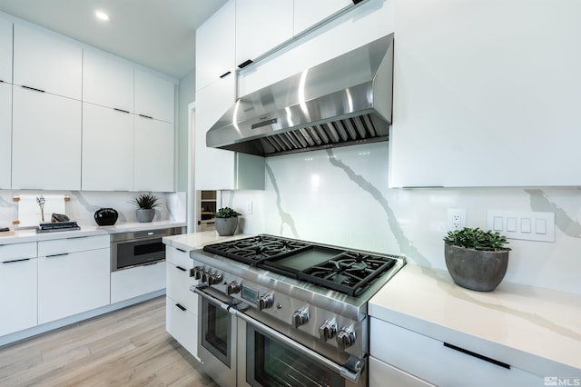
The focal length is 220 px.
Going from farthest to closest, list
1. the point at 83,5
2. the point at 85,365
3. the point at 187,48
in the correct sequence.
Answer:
the point at 187,48, the point at 83,5, the point at 85,365

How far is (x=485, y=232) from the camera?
1.05 meters

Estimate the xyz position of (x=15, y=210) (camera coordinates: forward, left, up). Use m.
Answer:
(2.31, 2.84, -0.17)

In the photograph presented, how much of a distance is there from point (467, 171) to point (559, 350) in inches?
22.2

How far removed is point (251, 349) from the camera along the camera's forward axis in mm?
1180

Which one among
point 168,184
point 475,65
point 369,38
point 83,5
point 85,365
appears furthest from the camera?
point 168,184

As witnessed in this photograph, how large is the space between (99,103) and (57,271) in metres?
1.89

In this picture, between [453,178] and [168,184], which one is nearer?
[453,178]

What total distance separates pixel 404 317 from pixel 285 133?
4.15 ft

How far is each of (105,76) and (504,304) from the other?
3.98 m

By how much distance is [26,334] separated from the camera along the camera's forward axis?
204 centimetres

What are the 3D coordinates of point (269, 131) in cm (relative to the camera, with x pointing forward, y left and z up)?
(125, 12, 35)

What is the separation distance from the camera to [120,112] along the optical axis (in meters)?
2.81

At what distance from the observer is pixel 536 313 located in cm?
72

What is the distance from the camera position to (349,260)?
4.01ft

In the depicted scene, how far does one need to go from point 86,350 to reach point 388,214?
2668 millimetres

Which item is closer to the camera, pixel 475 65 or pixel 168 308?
pixel 475 65

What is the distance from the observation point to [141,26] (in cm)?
229

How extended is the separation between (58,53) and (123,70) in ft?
1.87

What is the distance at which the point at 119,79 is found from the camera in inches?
110

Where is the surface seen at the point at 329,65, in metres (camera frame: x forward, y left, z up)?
(1.18, -0.21, 0.67)

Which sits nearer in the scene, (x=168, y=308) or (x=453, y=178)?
(x=453, y=178)

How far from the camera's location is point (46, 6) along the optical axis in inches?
80.4
